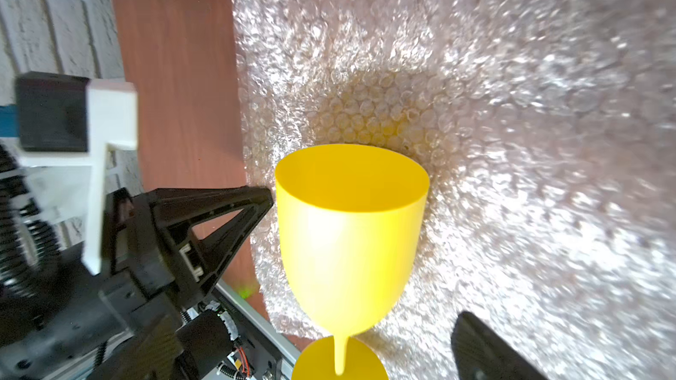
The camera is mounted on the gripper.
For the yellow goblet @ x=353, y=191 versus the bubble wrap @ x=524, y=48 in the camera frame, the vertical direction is down.
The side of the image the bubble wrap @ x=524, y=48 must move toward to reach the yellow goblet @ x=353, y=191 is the left.
